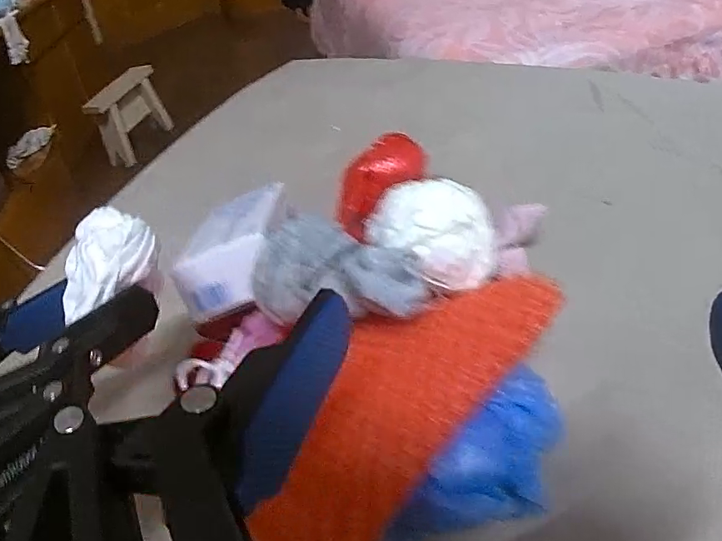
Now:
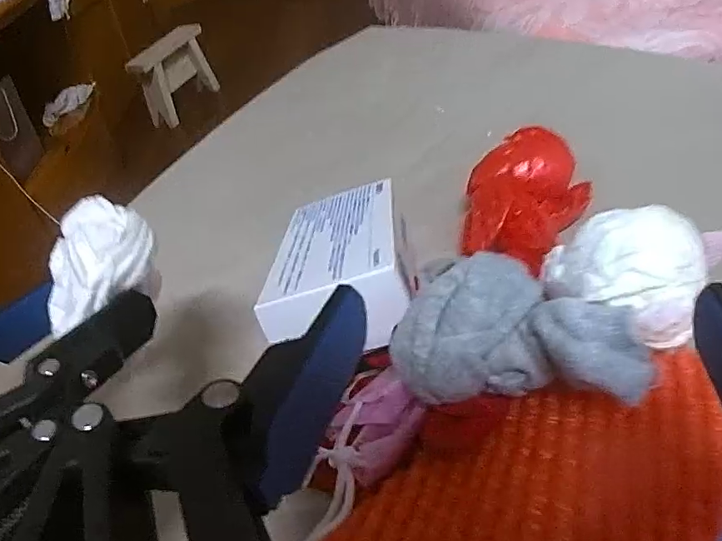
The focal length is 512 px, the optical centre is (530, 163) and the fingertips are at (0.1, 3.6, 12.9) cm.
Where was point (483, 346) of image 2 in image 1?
[301, 276]
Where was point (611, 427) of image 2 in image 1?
[400, 341]
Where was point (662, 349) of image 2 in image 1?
[447, 287]
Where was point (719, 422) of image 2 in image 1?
[483, 336]
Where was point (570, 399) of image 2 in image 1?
[375, 324]
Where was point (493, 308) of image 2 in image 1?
[309, 249]
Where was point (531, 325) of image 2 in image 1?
[339, 264]
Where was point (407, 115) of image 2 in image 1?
[309, 133]
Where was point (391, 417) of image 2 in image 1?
[255, 340]
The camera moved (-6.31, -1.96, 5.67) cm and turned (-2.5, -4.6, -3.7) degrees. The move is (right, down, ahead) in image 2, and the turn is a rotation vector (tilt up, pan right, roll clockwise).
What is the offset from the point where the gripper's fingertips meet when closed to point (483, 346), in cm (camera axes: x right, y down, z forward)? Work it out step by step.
In image 1: (301, 276)
Lens distortion: too large to triangulate
Estimated depth ≈ 13.4 cm
Right of the camera ≈ -1.3 cm
Down from the camera ≈ 5.0 cm
Offset = (right, down, depth) − fingertips = (-1.3, 5.0, 13.4) − (0.1, 3.6, 12.9) = (-1.4, 1.4, 0.5) cm
Between the fingers? maybe
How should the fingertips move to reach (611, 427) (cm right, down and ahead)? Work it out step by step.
In image 1: (400, 341)
Lens distortion: too large to triangulate
Estimated depth ≈ 13.0 cm
Right of the camera ≈ 2.3 cm
Down from the camera ≈ 7.5 cm
Offset = (right, down, depth) − fingertips = (2.3, 7.5, 13.0) − (0.1, 3.6, 12.9) = (2.2, 3.9, 0.1) cm
Between the fingers? no
